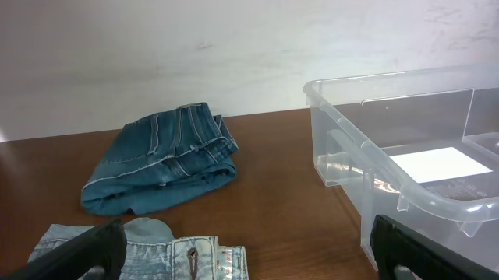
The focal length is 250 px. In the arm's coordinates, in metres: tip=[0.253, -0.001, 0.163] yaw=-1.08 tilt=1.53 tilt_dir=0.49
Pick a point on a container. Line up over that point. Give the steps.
Container: at (413, 119)
Where the gripper would land: below the picture
Error right in the picture ≈ 0.269 m
Error up in the picture ≈ 0.325 m
Picture right, in the arm's axes = (cos(yaw), sin(yaw)) = (cos(-1.08), sin(-1.08)) = (0.471, -0.882)
Picture up, in the arm's axes = (-sin(yaw), cos(yaw)) = (0.882, 0.471)
Move = error right × picture right + error up × picture up = 0.269 × (0.471, -0.882) + 0.325 × (0.882, 0.471) = (0.413, -0.084) m
New position = tip + move = (0.253, -0.001) + (0.413, -0.084) = (0.666, -0.085) m
Length of the move = √(0.413² + (-0.084)²) = 0.421 m
Lined up before moving (within 0.02 m)? 0.421 ≥ 0.02, so no
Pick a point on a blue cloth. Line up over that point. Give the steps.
Blue cloth: at (167, 163)
Where the gripper would land: below the picture
Error right in the picture ≈ -0.132 m
Error up in the picture ≈ 0.242 m
Picture right, in the arm's axes = (cos(yaw), sin(yaw)) = (cos(-1.08), sin(-1.08)) = (0.471, -0.882)
Picture up, in the arm's axes = (-sin(yaw), cos(yaw)) = (0.882, 0.471)
Move = error right × picture right + error up × picture up = -0.132 × (0.471, -0.882) + 0.242 × (0.882, 0.471) = (0.151, 0.230) m
New position = tip + move = (0.253, -0.001) + (0.151, 0.230) = (0.404, 0.229) m
Length of the move = √(0.151² + 0.230²) = 0.275 m
Lined up before moving (within 0.02 m)? 0.275 ≥ 0.02, so no
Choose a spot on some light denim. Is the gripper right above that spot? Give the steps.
Light denim: at (157, 260)
Where the gripper would land: below the picture
Error right in the picture ≈ -0.100 m
Error up in the picture ≈ 0.089 m
Picture right, in the arm's axes = (cos(yaw), sin(yaw)) = (cos(-1.08), sin(-1.08)) = (0.471, -0.882)
Picture up, in the arm's axes = (-sin(yaw), cos(yaw)) = (0.882, 0.471)
Move = error right × picture right + error up × picture up = -0.100 × (0.471, -0.882) + 0.089 × (0.882, 0.471) = (0.031, 0.130) m
New position = tip + move = (0.253, -0.001) + (0.031, 0.130) = (0.284, 0.129) m
Length of the move = √(0.031² + 0.130²) = 0.134 m
Lined up (within 0.02 m)? 0.134 ≥ 0.02, so no
